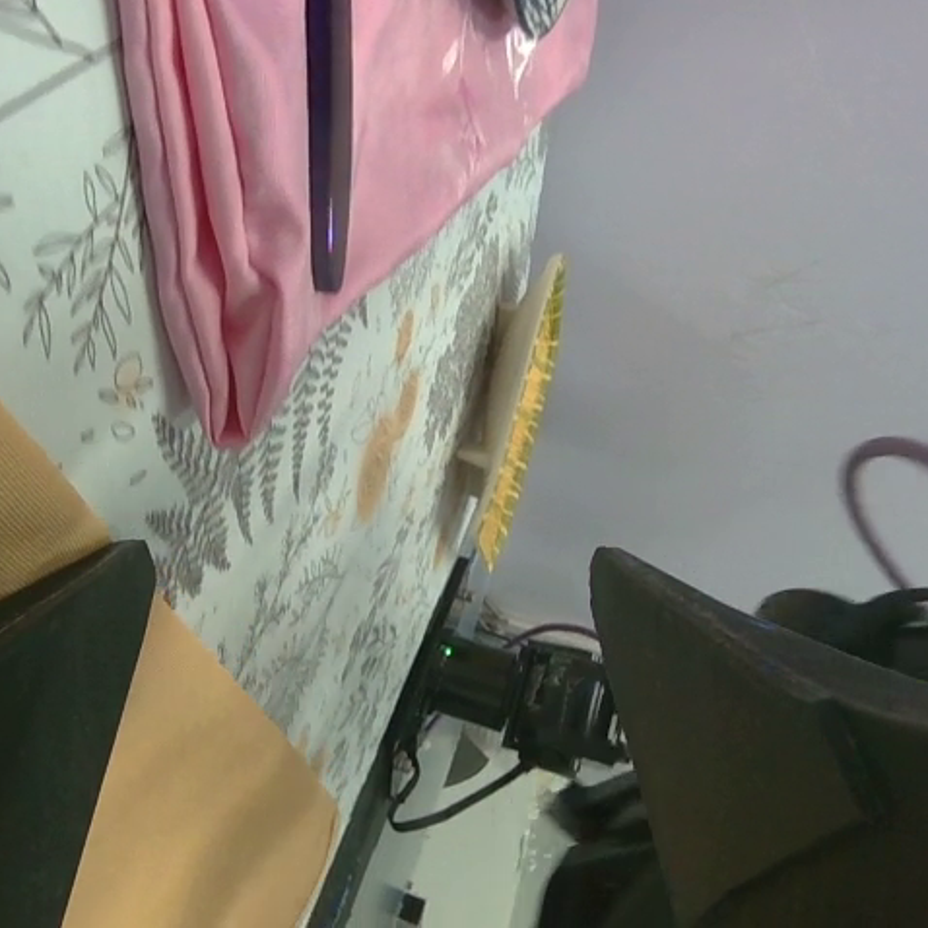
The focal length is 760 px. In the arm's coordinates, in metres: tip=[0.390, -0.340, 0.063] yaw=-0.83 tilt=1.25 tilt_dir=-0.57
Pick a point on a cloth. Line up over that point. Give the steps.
Cloth: pixel (455, 88)
Going straight down, the gripper lands at: (162, 512)
Offset right in the picture ≈ 0.182 m
Offset up in the picture ≈ 0.055 m
Picture right, in the arm's axes = (cos(yaw), sin(yaw)) = (cos(-0.83), sin(-0.83)) = (0.675, -0.738)
Picture up, in the arm's axes = (-sin(yaw), cos(yaw)) = (0.738, 0.675)
Move = offset right * picture right + offset up * picture up = 0.182 * (0.675, -0.738) + 0.055 * (0.738, 0.675) = (0.163, -0.097) m
Target = tip + move = (0.390, -0.340) + (0.163, -0.097) = (0.553, -0.437) m
Distance to move = sqrt(0.163^2 + (-0.097)^2) = 0.190 m
Lined up already (within 0.02 m)? 0.190 >= 0.02, so no
